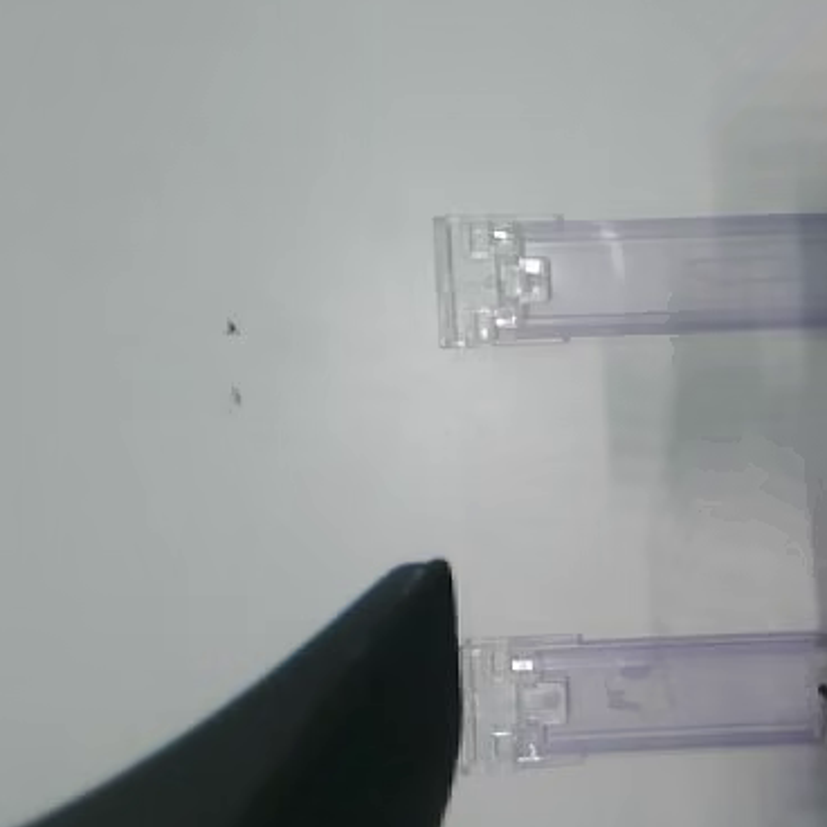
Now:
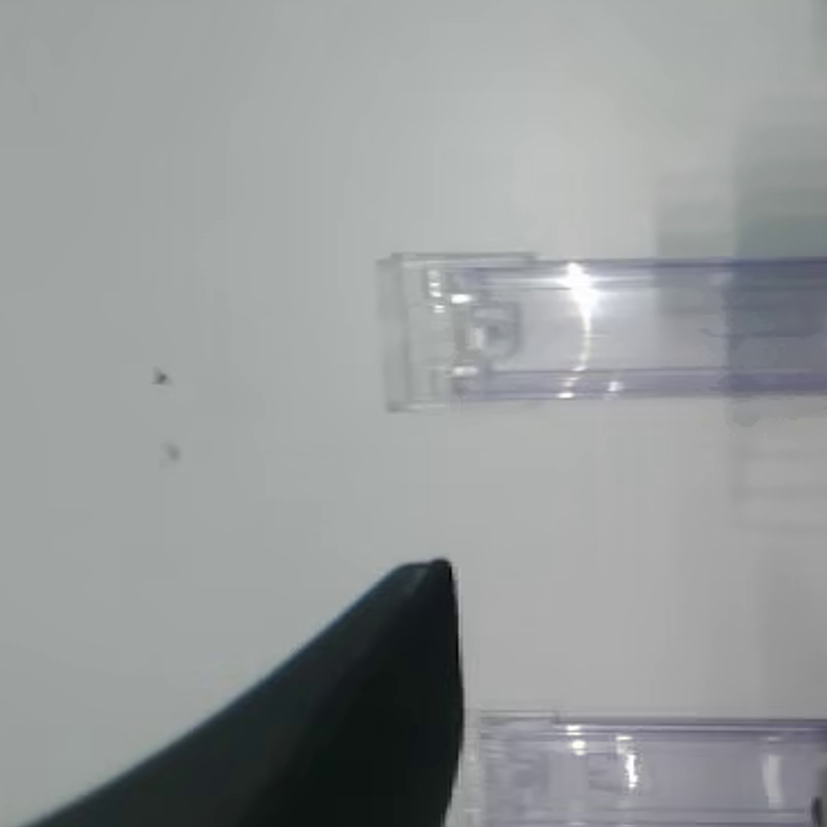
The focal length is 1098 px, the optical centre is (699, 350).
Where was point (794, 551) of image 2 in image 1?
[783, 468]
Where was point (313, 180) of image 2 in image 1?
[380, 160]
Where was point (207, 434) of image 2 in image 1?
[271, 384]
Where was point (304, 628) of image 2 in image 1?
[348, 564]
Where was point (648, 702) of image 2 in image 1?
[660, 616]
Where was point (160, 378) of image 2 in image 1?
[230, 329]
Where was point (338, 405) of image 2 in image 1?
[391, 353]
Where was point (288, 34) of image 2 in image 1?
[366, 42]
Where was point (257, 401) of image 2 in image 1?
[318, 352]
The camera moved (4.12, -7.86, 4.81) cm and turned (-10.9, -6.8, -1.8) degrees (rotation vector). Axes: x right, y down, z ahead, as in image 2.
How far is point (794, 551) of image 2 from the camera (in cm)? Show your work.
Same point in image 1: (783, 468)
Lens distortion: small
Without the rotation = (783, 468) rotated by (10.9, 6.8, 1.8) degrees = (915, 263)
Parallax in y = 263 - 551 = -288 px
Pixels from centre = 263 - 350 = -87 px
Depth = (focal length * move down - pixels from centre * move ahead) / parallax = (1098 * (-7.86) - (-87) * 4.81) / (-288) = (-8630.28 - (-418.47)) / (-288) = -8211.81 / (-288) = 28.5 cm
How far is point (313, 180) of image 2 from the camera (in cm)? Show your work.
Same point in image 1: (380, 160)
Lens distortion: small
Without the rotation = (380, 160) rotated by (10.9, 6.8, 1.8) degrees = (514, -65)
Parallax in y = -65 - 180 = -245 px
Pixels from centre = -65 - 350 = -415 px
Depth = (focal length * move down - pixels from centre * move ahead) / parallax = (1098 * (-7.86) - (-415) * 4.81) / (-245) = (-8630.28 - (-1996.15)) / (-245) = -6634.13 / (-245) = 27.1 cm
